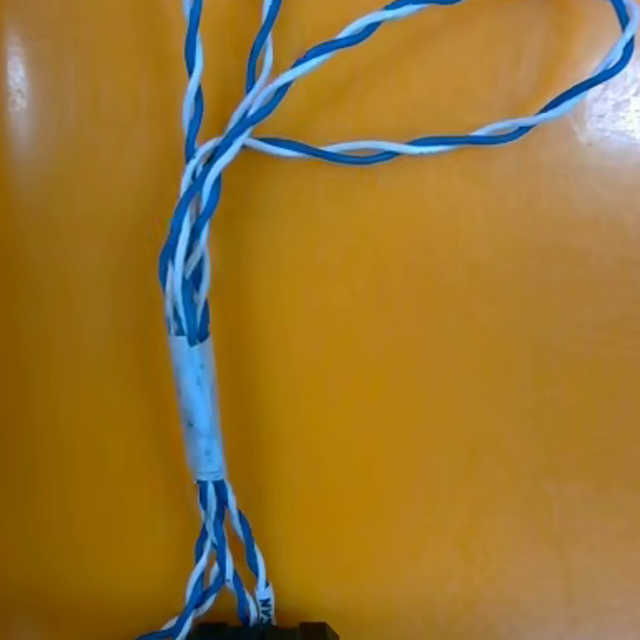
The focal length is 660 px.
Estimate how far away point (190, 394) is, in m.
0.10
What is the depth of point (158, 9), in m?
0.10
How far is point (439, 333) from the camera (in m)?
0.10
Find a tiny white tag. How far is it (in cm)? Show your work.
Position in the image: (195, 374)
Edges: (191, 347), (207, 479)
Apparent size = sqrt((207 - 191)^2 + (479 - 347)^2) = 133 px
True size ≈ 2.1 cm
Distance = focal length * true size / apparent size = 660 * 2.1 / 133 = 10.4 cm
